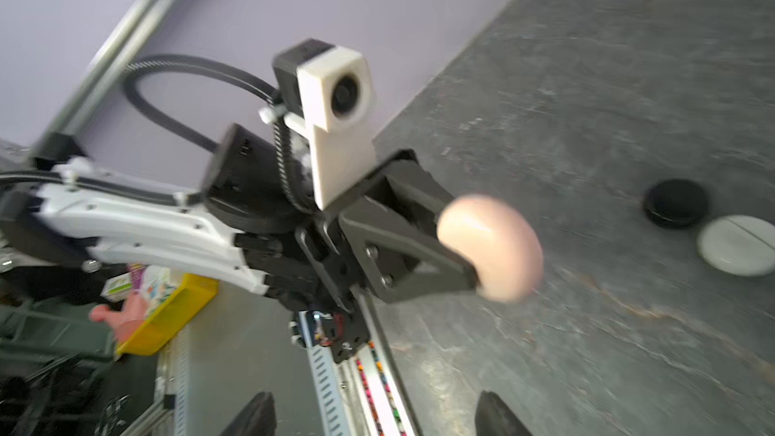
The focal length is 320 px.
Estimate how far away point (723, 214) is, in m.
0.301
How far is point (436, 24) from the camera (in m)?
0.612
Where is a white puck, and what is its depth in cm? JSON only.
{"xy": [742, 245], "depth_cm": 27.6}
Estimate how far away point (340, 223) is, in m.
0.186
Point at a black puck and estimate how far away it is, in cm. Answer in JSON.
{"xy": [675, 202], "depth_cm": 31.6}
